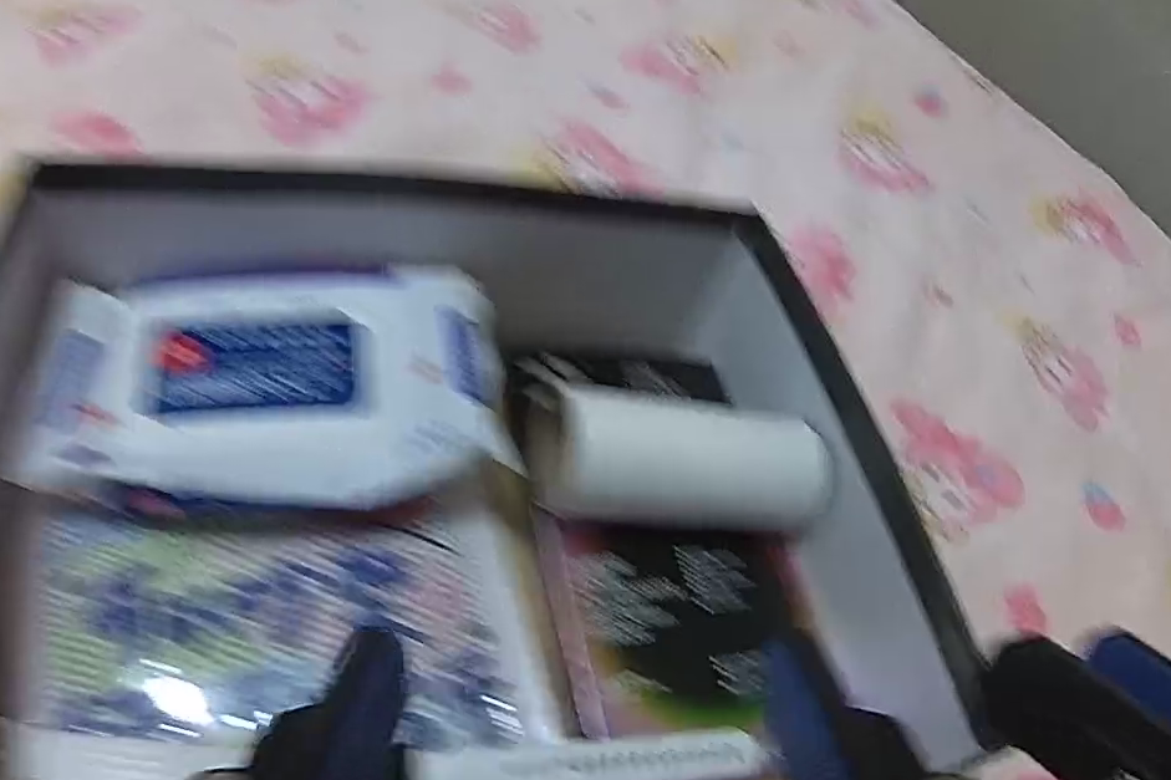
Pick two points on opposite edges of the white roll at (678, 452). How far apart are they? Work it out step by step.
Actual span ~ 4.5 cm
Edges: (671, 526), (684, 399)
Apparent span = sqrt((684 - 671)**2 + (526 - 399)**2) = 128 px
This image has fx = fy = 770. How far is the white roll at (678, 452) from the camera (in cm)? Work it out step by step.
Depth = focal length * actual span / apparent span = 770 * 4.5 / 128 = 27.1 cm
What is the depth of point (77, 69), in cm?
37.3
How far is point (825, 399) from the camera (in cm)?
28.2
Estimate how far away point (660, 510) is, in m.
0.27
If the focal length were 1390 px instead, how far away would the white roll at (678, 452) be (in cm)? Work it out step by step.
Depth = focal length * actual span / apparent span = 1390 * 4.5 / 128 = 48.9 cm
